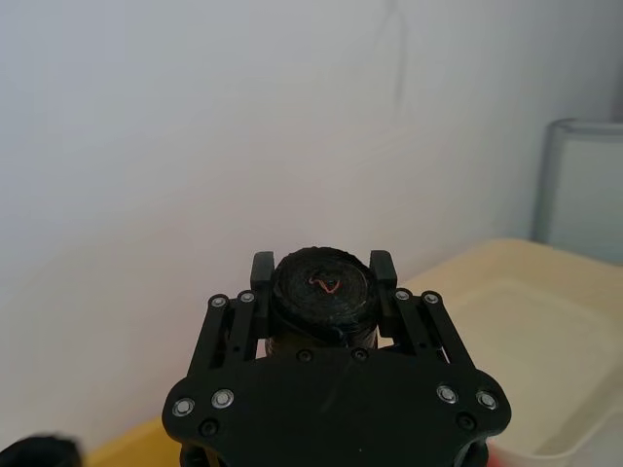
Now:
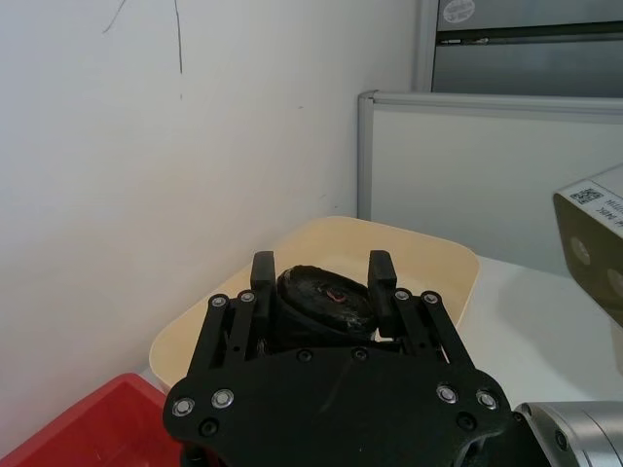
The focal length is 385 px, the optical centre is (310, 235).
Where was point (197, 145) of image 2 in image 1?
[391, 166]
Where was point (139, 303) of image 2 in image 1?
hidden
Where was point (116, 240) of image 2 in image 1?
[324, 238]
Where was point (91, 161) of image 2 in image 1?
[318, 174]
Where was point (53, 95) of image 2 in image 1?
[303, 126]
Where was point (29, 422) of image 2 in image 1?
hidden
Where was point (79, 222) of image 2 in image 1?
[303, 220]
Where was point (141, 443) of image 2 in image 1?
hidden
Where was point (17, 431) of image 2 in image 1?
hidden
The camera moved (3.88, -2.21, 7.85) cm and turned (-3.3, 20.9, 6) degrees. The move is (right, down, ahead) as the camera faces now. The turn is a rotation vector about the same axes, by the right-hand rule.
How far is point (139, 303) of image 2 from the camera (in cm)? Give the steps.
Same point in image 1: hidden, so can't triangulate
Depth ≈ 43.8 cm
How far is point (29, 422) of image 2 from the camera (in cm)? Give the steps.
Same point in image 1: hidden, so can't triangulate
Depth ≈ 35.1 cm
